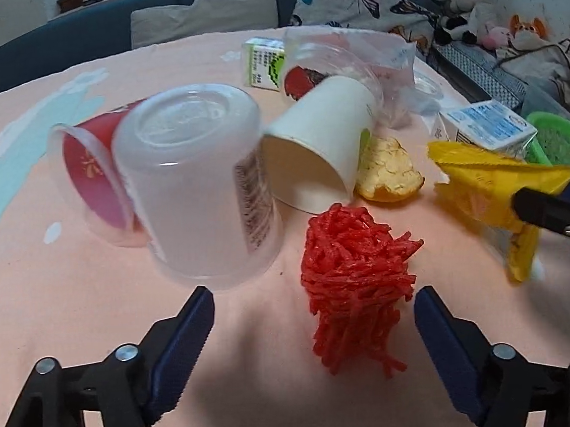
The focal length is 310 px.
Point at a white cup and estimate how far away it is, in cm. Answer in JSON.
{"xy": [310, 146], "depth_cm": 16.4}
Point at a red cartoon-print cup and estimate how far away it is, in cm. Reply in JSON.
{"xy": [80, 158], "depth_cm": 17.8}
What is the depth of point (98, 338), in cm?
13.9
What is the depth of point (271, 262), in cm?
18.5
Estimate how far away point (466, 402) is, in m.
0.063
